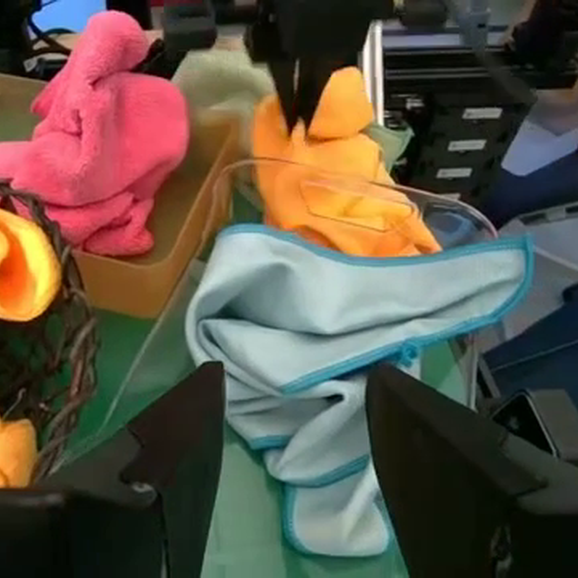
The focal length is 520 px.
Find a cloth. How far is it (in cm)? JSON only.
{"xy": [304, 312], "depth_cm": 30.8}
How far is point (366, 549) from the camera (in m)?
0.27
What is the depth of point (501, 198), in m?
0.92
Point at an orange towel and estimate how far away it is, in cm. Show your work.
Location: (350, 215)
Edges: (265, 213), (380, 161)
Span in pixels = √((380 - 265)² + (213 - 161)²) = 126 px
True span ≈ 10.0 cm
Distance = focal length · true span / span in pixels = 520 · 10.0 / 126 = 41.3 cm
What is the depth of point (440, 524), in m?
0.07
